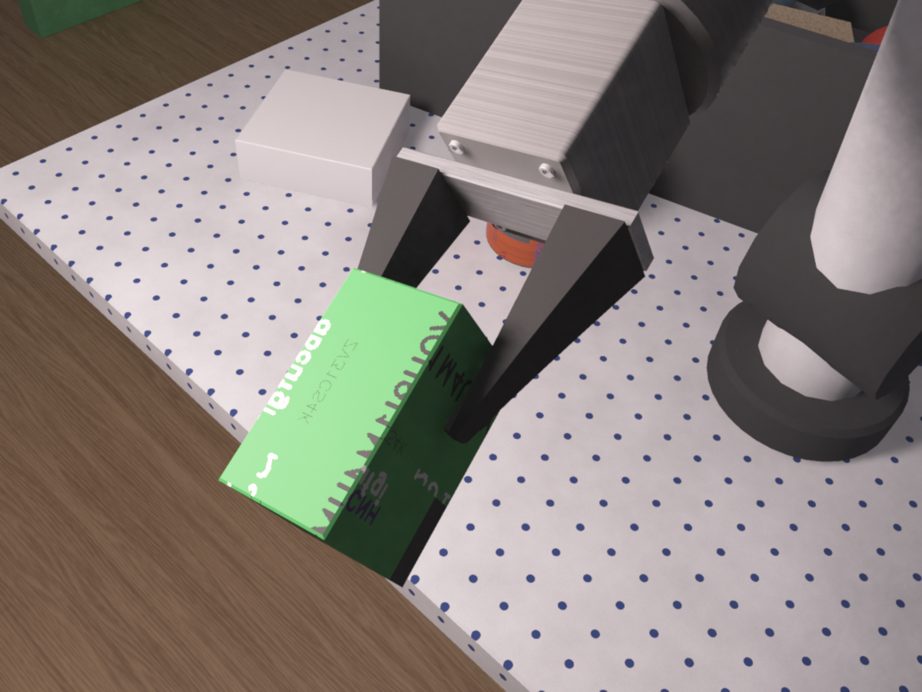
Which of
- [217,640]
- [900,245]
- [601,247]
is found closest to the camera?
[601,247]

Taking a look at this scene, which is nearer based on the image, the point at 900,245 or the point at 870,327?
the point at 900,245

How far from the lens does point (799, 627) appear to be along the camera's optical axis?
51.8 centimetres

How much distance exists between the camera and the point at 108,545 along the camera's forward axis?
1.26 metres

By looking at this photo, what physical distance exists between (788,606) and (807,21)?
22.32 inches

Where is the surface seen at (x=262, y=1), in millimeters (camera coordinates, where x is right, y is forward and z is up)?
(-497, 2242, 860)

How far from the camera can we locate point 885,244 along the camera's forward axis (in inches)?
18.77

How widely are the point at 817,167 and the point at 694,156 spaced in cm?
9.5

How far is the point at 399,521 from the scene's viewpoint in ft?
0.83

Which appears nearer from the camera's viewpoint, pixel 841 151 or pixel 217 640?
pixel 841 151

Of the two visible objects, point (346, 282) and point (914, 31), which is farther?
point (914, 31)

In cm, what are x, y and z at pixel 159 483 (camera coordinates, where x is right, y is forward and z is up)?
(-44.7, 133.0, -20.3)

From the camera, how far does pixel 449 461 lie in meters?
0.27

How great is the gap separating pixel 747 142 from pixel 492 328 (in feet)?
0.82

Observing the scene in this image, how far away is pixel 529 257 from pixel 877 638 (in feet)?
1.13

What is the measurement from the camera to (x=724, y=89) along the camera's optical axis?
673mm

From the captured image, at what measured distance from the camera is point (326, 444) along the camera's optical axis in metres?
0.24

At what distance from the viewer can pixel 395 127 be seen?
2.441 feet

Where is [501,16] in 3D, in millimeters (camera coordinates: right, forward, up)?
(32, 720, 265)

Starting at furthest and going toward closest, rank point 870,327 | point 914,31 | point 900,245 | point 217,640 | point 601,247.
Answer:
point 217,640 > point 870,327 > point 900,245 > point 914,31 > point 601,247

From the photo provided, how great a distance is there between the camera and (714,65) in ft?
0.93

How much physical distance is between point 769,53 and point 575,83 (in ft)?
1.44

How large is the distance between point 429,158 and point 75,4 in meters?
2.12
